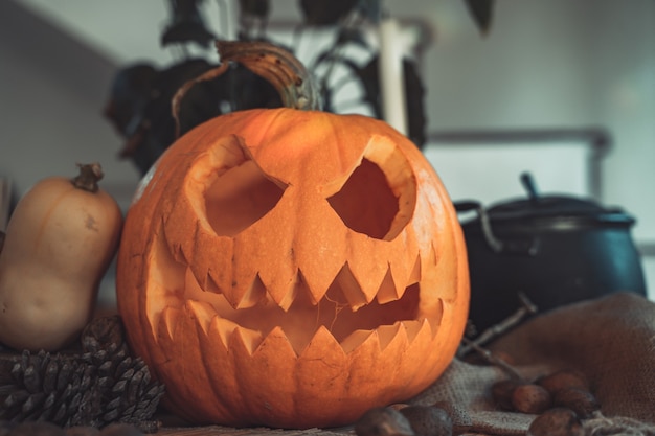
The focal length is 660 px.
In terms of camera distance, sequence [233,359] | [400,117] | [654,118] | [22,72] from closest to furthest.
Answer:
[233,359] → [400,117] → [22,72] → [654,118]

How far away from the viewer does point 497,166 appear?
9.01 feet

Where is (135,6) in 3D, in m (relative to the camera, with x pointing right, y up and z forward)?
(-0.62, 0.68, 2.12)

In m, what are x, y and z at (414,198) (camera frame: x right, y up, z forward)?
(0.10, 0.02, 0.77)

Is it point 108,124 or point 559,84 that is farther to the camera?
point 559,84

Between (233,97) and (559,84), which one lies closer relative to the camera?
(233,97)

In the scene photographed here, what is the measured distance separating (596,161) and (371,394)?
89.7 inches

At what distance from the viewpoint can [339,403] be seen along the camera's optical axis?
0.71m

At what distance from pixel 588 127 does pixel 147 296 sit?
7.77ft

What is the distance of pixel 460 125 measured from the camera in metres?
2.71

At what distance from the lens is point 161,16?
2158 millimetres

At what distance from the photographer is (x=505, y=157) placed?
8.97 feet

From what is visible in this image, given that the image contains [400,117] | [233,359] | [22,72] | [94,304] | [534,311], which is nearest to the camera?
[233,359]

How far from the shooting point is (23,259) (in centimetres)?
77

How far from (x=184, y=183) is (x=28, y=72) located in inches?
64.0

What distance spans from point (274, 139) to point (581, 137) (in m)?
2.23

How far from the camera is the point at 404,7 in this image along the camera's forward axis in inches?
107

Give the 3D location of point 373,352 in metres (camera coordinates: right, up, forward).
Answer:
(0.05, -0.14, 0.70)

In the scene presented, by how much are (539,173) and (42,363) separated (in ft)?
7.91

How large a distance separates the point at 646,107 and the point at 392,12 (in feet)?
3.62

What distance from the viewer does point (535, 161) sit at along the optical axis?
273 cm

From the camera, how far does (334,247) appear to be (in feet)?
2.25
